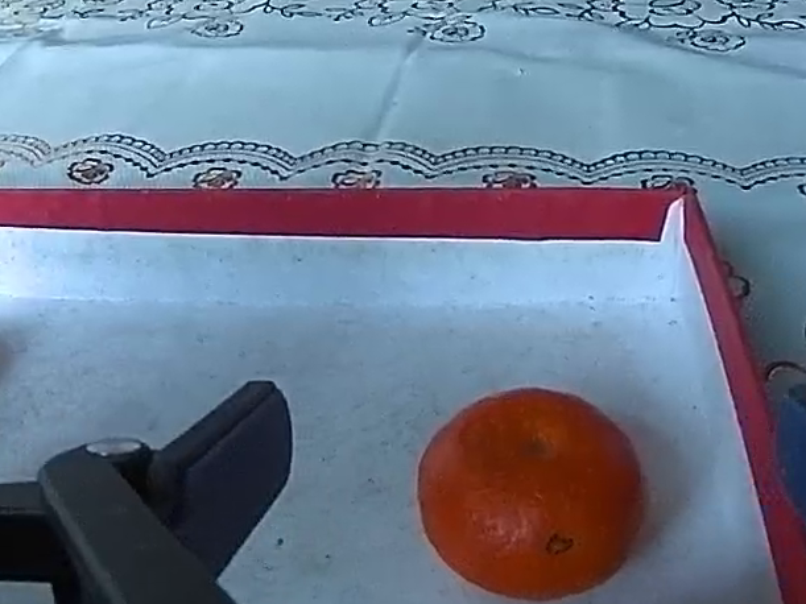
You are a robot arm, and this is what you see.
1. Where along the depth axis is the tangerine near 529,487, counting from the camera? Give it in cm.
About 17.3 cm.
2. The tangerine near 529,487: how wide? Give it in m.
Close to 0.043 m.
